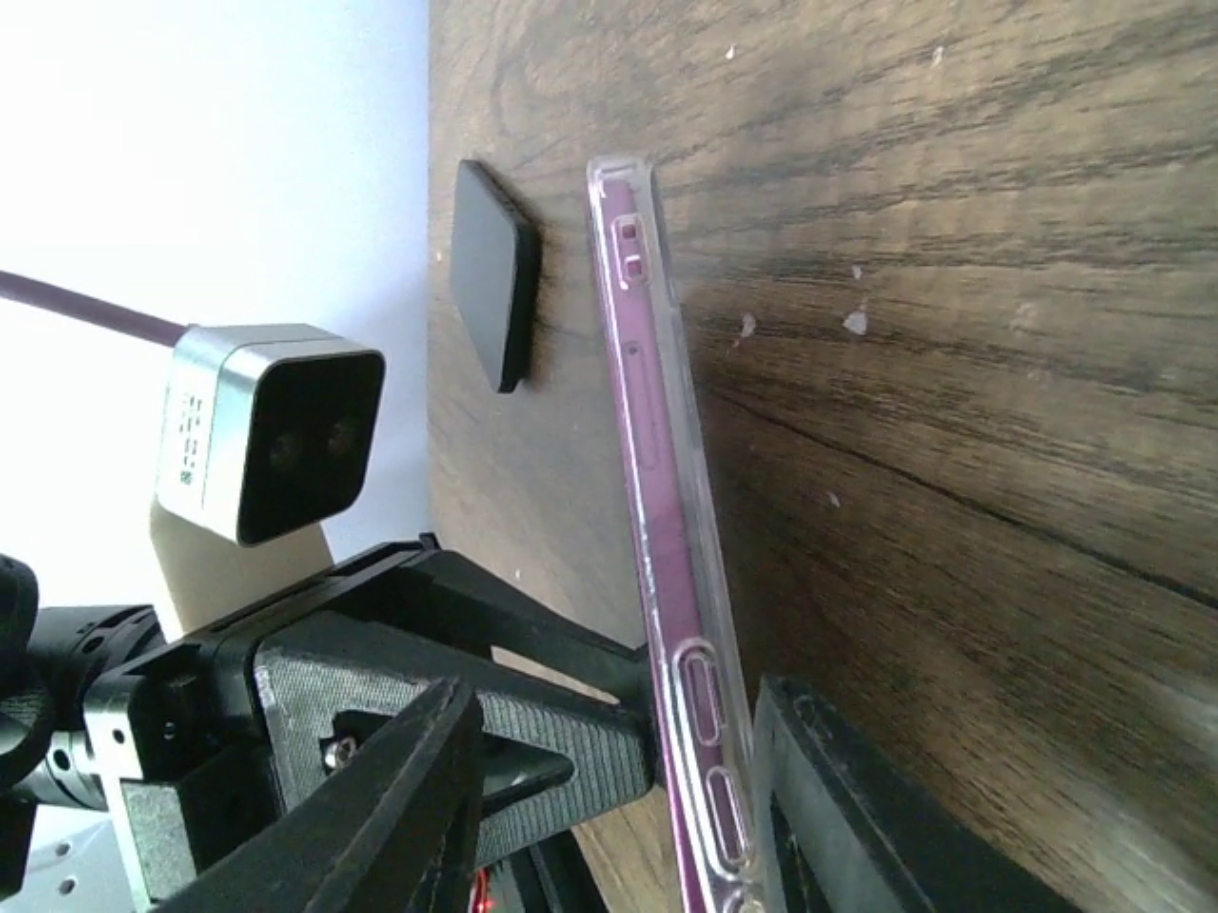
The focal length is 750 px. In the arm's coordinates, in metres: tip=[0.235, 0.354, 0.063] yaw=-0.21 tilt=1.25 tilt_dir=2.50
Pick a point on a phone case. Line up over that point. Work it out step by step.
Phone case: at (682, 584)
Where the gripper would land: (920, 682)
Offset right in the picture: about -0.008 m
Offset up in the picture: about 0.016 m
Picture right, in the arm's axes = (cos(yaw), sin(yaw)) = (cos(-0.21), sin(-0.21)) = (0.978, -0.208)
Picture up, in the arm's axes = (-sin(yaw), cos(yaw)) = (0.208, 0.978)
Move = offset right * picture right + offset up * picture up = -0.008 * (0.978, -0.208) + 0.016 * (0.208, 0.978) = (-0.004, 0.017) m
Goal = tip + move = (0.235, 0.354) + (-0.004, 0.017) = (0.231, 0.371) m
Distance to move = sqrt((-0.004)^2 + 0.017^2) = 0.017 m
Lined up before the move (within 0.02 m)? 0.017 < 0.02, so yes
